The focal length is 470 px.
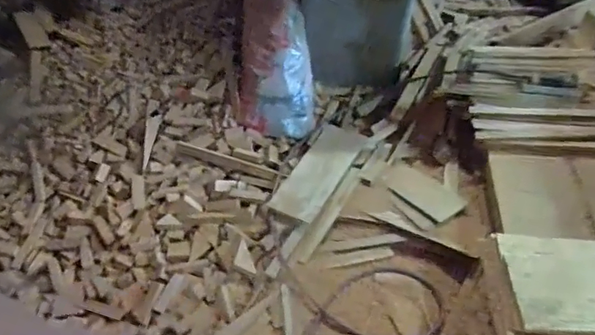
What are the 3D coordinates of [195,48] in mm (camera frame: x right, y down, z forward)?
(-435, -497, 2005)

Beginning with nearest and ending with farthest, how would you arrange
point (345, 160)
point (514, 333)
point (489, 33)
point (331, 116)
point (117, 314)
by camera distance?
point (514, 333), point (117, 314), point (345, 160), point (331, 116), point (489, 33)

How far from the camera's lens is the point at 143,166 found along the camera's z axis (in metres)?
1.731

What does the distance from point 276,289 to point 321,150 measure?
56.1 cm

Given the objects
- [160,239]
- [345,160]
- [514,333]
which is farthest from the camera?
[345,160]

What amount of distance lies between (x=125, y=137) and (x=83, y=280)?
1.917 feet

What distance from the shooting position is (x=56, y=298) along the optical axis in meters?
1.383

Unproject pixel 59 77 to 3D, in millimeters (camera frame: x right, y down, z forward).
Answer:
(-956, -358, 1862)

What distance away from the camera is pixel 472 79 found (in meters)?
1.832

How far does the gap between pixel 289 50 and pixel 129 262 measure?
96.6cm

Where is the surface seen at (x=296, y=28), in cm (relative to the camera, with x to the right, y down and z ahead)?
(-1.0, -51.8, 181.9)

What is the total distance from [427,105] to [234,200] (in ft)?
2.746

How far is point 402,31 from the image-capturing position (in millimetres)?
1942

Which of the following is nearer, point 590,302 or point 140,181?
point 590,302

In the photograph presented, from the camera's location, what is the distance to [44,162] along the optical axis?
5.611 ft

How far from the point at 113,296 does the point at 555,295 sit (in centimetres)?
118.5

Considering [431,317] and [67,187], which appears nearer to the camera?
[431,317]

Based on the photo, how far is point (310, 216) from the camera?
1.553 meters

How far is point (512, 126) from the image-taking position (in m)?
1.708

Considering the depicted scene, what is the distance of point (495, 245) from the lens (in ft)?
3.408

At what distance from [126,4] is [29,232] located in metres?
1.090

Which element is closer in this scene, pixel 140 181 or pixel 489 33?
pixel 140 181

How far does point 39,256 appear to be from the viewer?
4.985 feet
